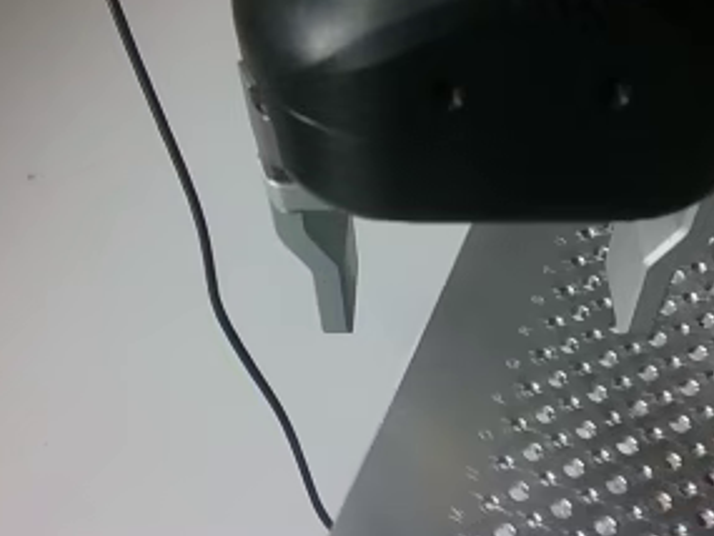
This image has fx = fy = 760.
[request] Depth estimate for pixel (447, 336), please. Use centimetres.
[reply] 38.5 centimetres
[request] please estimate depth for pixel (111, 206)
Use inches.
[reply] 18.1 inches
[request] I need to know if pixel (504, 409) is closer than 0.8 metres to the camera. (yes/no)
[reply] yes
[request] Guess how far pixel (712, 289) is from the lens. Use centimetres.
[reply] 38.6 centimetres
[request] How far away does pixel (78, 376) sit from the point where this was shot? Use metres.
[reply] 0.402 metres
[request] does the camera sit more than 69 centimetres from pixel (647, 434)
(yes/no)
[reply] no
